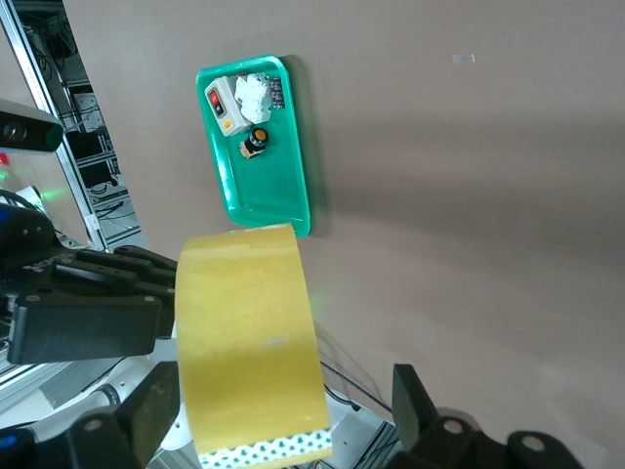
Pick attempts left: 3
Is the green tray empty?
No, the green tray has several small items in it.
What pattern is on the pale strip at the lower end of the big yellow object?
The strip has a pattern of dark teal spots on a white background.
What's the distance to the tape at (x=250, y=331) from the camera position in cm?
14.9 centimeters
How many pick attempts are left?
3 pick attempts
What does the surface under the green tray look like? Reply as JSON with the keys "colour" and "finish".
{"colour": "beige-grey", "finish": "plain and smooth"}
